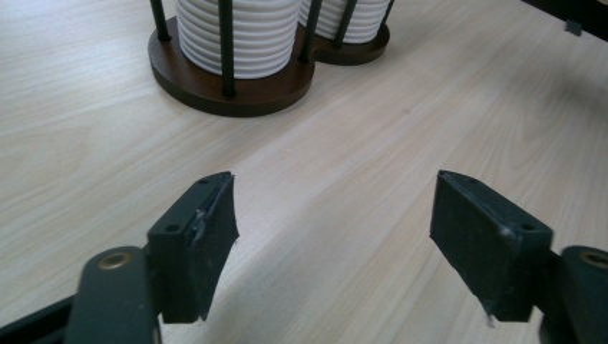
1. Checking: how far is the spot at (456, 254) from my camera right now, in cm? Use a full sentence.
In this image, the depth of the spot at (456, 254) is roughly 9 cm.
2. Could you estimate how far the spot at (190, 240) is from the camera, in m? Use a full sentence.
In this image, the depth of the spot at (190, 240) is roughly 0.07 m.
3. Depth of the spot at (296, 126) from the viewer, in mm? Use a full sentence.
The depth of the spot at (296, 126) is 192 mm.
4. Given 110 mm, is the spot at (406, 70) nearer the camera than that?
No
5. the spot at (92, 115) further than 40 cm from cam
No
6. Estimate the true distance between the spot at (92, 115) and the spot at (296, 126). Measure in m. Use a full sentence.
The segment joining the spot at (92, 115) and the spot at (296, 126) has a length of 0.11 m.
